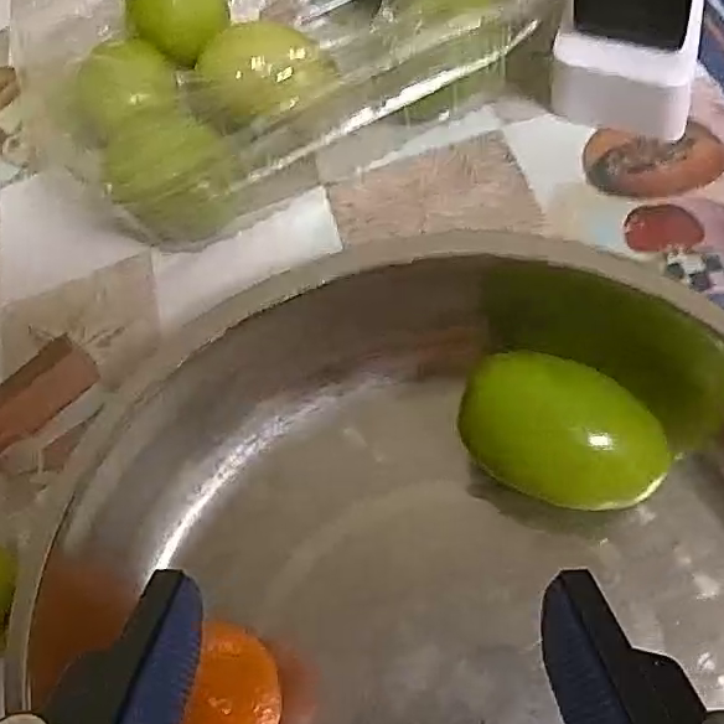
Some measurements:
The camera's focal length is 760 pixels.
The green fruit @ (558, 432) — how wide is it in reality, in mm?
35 millimetres
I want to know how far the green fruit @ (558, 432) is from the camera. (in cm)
18.3 centimetres
